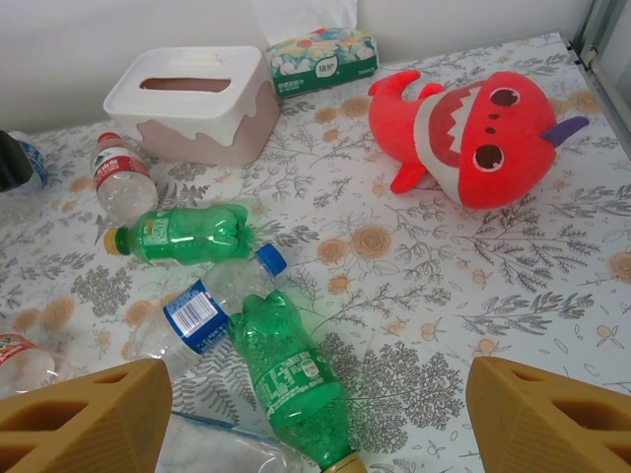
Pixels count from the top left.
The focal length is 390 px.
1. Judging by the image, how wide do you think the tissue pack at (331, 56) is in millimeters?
Around 71 millimeters, I'd say.
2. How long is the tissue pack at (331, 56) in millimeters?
Around 136 millimeters long.
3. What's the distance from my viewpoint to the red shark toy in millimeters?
I'd estimate 323 millimeters.
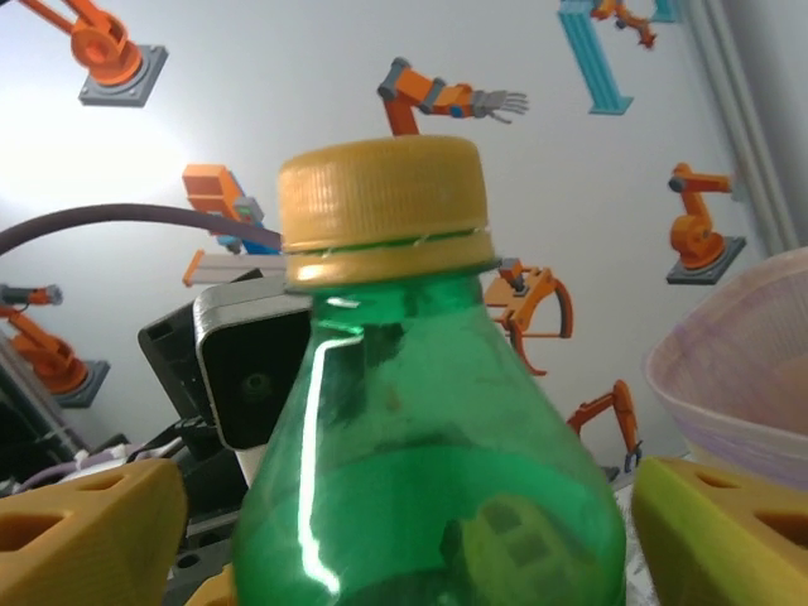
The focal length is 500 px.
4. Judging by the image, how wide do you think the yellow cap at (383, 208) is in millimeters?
Around 23 millimeters, I'd say.
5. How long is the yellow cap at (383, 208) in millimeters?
Around 37 millimeters long.
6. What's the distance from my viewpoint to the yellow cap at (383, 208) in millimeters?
I'd estimate 82 millimeters.
